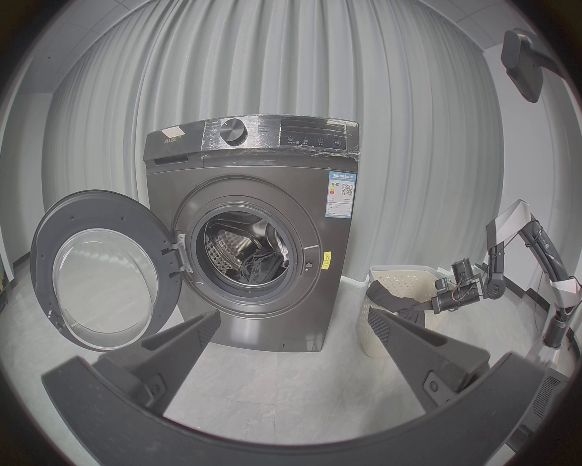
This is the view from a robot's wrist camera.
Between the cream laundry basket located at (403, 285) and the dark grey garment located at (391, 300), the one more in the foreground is the dark grey garment.
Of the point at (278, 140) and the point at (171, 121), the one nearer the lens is the point at (278, 140).
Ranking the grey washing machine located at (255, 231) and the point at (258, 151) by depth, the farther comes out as the grey washing machine located at (255, 231).
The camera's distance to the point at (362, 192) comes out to 94.9 cm.
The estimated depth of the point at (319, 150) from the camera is 32.5 cm.
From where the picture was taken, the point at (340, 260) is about 42.6 cm away.
